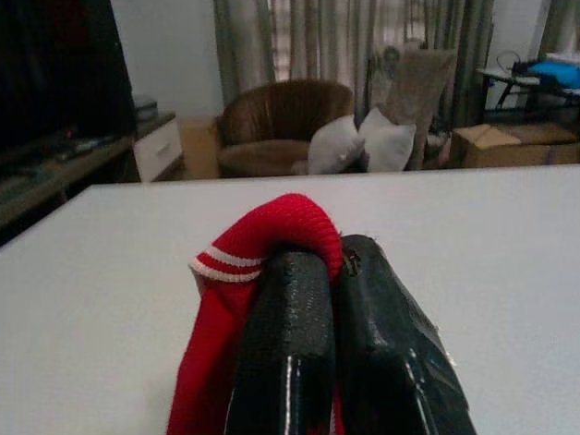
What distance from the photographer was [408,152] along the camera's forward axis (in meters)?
1.28

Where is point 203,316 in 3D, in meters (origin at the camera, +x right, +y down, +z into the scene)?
(-0.021, 0.024, 0.093)

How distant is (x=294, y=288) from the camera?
0.07 metres

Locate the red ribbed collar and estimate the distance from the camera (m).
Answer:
[273, 237], 0.081 m

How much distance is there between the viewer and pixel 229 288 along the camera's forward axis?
8.8cm

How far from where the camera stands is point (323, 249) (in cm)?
7.8

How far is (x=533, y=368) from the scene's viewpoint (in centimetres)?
30.0

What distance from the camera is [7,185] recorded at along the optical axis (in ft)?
3.61

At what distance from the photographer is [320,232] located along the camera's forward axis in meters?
0.08

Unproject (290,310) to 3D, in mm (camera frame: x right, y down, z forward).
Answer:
(0, 16, 64)

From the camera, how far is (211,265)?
0.295 ft

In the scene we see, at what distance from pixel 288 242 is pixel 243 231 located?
0.49 inches

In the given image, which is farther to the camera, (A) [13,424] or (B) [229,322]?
(A) [13,424]

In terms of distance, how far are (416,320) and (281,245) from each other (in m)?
0.03
